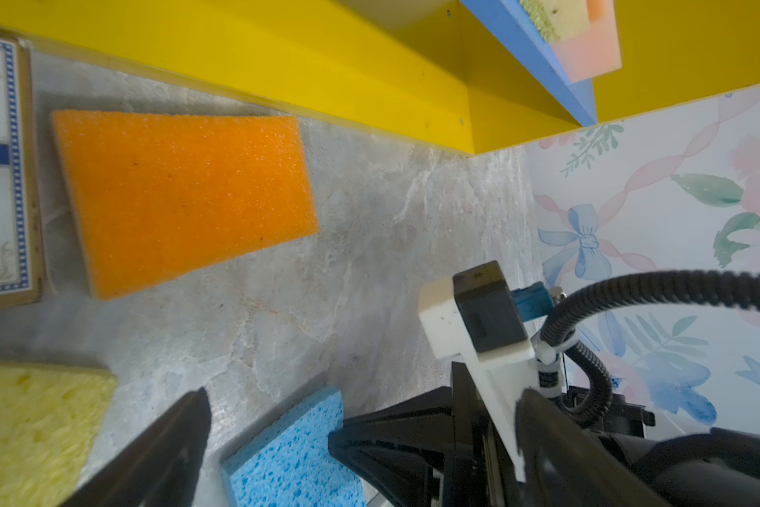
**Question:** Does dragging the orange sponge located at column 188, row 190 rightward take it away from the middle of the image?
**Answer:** no

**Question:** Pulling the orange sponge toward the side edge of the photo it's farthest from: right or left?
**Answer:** right

